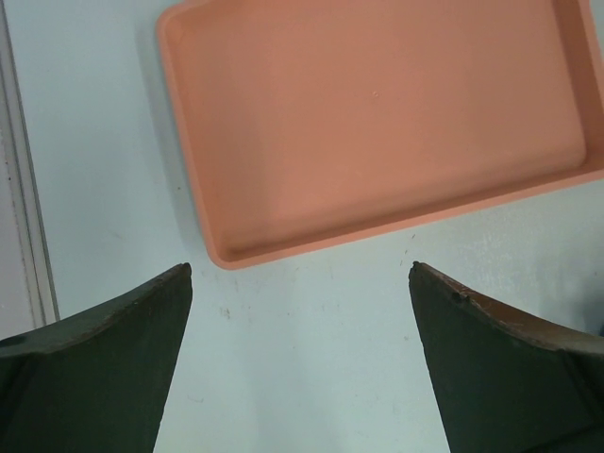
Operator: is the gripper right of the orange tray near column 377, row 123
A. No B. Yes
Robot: A. No
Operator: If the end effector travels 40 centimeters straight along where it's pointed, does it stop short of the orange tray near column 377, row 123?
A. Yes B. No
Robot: B. No
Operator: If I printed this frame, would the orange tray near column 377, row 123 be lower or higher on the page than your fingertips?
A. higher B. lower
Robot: A. higher
